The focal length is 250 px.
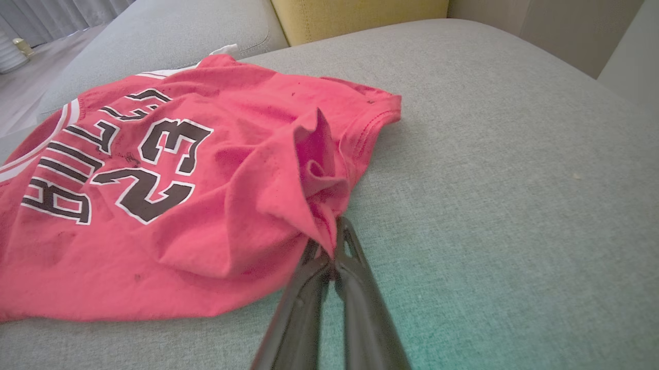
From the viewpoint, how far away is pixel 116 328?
0.460ft

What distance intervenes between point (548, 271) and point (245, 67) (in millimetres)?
280

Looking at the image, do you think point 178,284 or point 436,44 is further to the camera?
point 436,44

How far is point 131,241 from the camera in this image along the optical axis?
164 mm

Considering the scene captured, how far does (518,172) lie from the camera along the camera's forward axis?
0.167 meters

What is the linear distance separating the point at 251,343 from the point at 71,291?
0.400ft

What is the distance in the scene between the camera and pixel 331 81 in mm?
194

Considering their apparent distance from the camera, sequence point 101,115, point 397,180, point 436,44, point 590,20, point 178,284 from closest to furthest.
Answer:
1. point 178,284
2. point 397,180
3. point 101,115
4. point 436,44
5. point 590,20

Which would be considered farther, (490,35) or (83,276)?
(490,35)

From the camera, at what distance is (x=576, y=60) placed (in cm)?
43.2

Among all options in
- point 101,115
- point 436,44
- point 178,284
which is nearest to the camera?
point 178,284

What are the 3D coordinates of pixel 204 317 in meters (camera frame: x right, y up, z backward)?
(-0.069, -0.061, -0.137)

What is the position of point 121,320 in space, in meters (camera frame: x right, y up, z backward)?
(-0.120, -0.067, -0.142)

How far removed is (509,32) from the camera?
39.3cm

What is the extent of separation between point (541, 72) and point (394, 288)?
0.870 ft

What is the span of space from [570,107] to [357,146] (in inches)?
7.51

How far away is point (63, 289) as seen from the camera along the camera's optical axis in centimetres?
15.1

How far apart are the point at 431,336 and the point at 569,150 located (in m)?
0.166

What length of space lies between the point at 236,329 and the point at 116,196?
13.9 cm

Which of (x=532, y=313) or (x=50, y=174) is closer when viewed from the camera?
(x=532, y=313)

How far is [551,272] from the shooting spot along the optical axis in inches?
5.21

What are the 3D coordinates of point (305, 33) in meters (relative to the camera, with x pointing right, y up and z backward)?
(-0.046, 0.324, -0.471)

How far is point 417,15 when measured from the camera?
0.465m
